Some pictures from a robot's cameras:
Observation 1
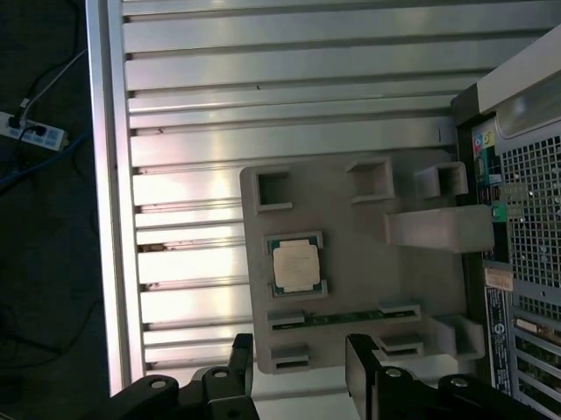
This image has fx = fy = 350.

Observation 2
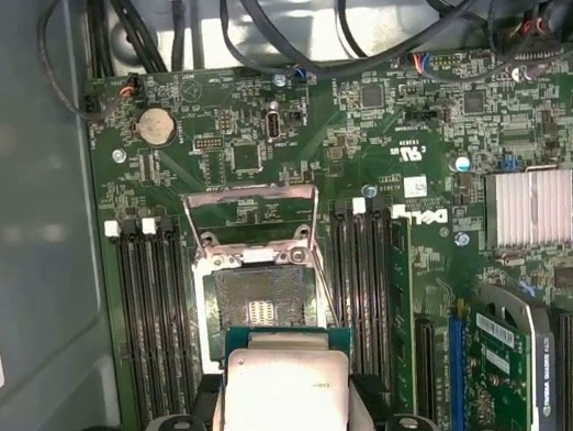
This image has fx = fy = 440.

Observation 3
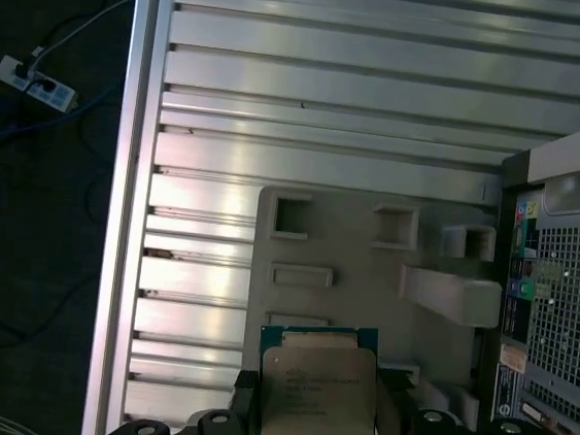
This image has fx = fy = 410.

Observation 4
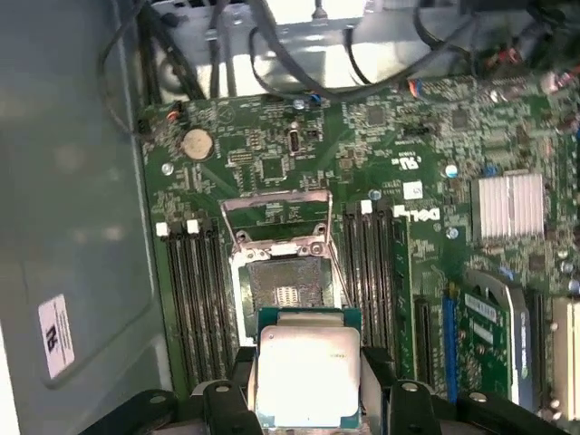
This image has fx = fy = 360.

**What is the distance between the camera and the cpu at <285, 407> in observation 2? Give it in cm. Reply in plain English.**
Its depth is about 15.1 centimeters.

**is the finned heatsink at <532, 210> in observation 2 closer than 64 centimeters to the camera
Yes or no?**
yes

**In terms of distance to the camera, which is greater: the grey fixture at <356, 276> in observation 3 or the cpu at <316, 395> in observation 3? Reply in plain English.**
My answer is the grey fixture.

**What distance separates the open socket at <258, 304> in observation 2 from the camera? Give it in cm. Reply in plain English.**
25.5 centimeters or so.

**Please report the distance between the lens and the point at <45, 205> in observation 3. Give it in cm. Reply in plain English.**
Depth: 119.5 centimeters.

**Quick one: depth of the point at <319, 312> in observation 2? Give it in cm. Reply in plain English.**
Around 26.1 centimeters.

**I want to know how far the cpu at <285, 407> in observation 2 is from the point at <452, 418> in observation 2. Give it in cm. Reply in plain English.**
Best guess: 17.2 centimeters.

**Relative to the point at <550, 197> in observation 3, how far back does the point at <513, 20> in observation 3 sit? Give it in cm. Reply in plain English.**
Around 7.5 centimeters deeper.

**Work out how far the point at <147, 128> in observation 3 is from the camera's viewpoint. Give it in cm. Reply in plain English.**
About 39.1 centimeters from the camera.

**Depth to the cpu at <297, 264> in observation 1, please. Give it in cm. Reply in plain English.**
Approximately 33.2 centimeters.

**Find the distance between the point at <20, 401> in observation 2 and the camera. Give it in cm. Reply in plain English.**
Its depth is about 16.2 centimeters.

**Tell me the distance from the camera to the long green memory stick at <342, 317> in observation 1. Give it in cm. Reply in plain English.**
I'd say 34.0 centimeters.

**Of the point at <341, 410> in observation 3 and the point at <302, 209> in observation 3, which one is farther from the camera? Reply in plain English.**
The farther one is the point at <302, 209> in observation 3.

